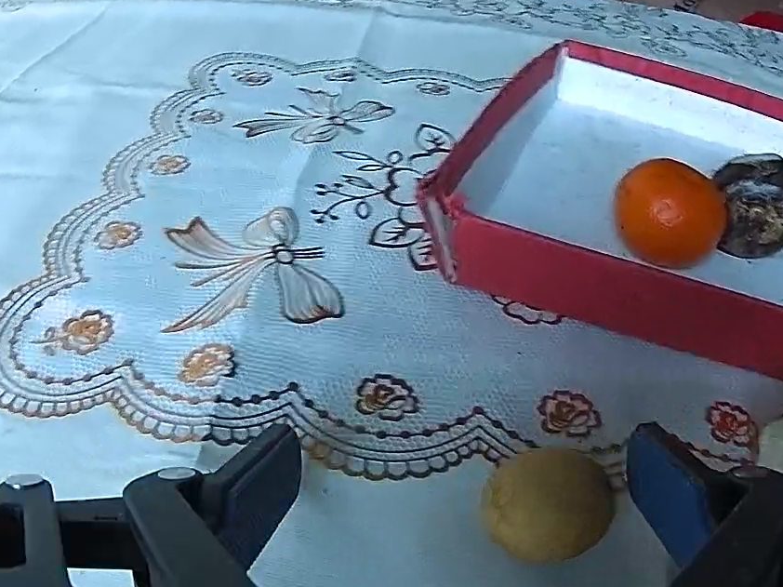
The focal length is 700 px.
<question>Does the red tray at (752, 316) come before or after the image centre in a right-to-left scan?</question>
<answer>Before.</answer>
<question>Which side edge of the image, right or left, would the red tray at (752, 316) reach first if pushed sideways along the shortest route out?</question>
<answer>Right.</answer>
